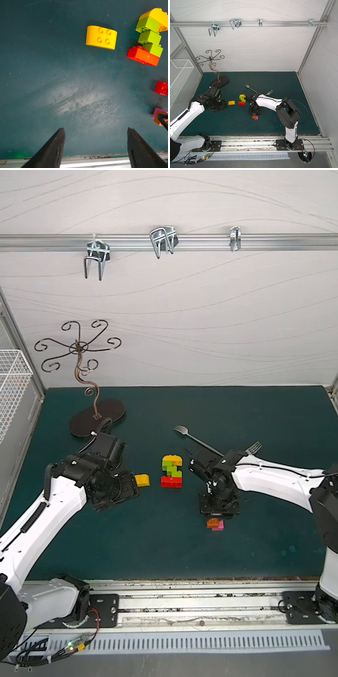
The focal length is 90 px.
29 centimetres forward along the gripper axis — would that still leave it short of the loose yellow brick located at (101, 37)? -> No
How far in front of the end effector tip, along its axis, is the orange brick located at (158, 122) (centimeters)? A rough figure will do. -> The orange brick located at (158, 122): 12 centimetres.
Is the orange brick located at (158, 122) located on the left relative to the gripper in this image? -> No
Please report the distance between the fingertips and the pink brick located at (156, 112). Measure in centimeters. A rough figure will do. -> The gap is 26 centimetres.
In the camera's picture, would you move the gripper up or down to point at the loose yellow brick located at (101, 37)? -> Up, in the image.
